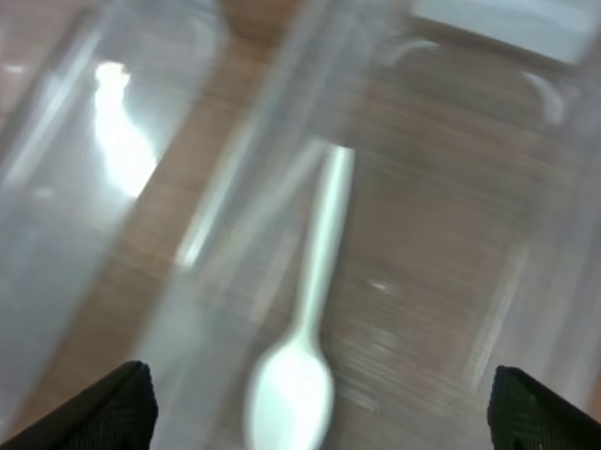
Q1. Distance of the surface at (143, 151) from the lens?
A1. 0.290 m, roughly.

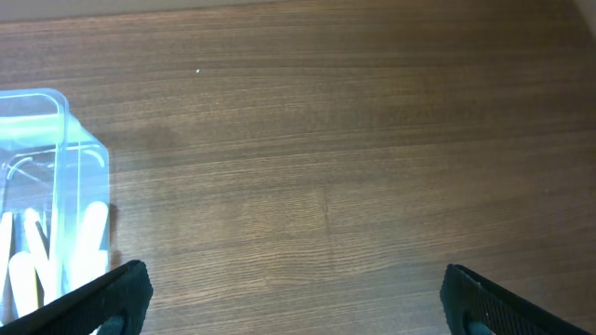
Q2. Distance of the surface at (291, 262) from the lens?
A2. 0.327 m, roughly.

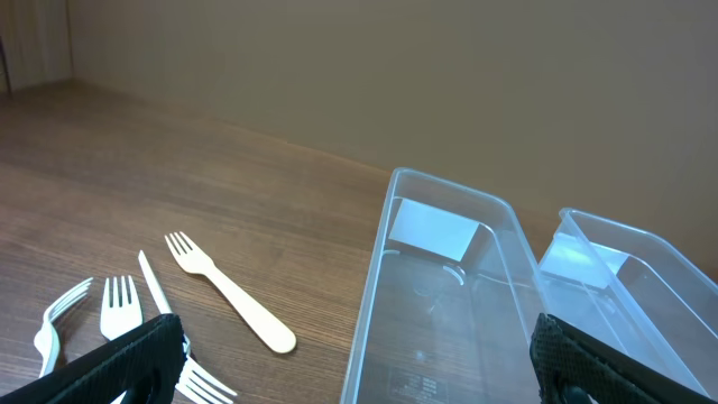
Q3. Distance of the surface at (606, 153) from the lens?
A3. 0.578 m, roughly.

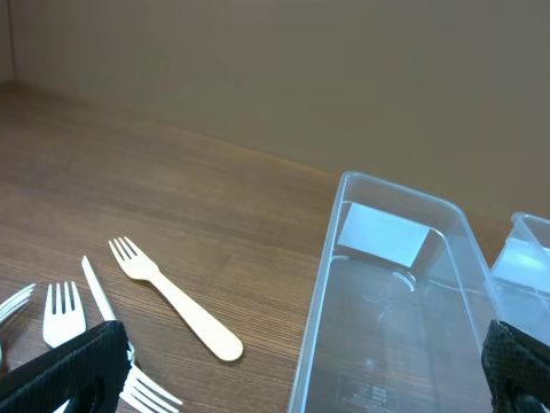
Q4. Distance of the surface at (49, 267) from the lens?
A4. 0.327 m, roughly.

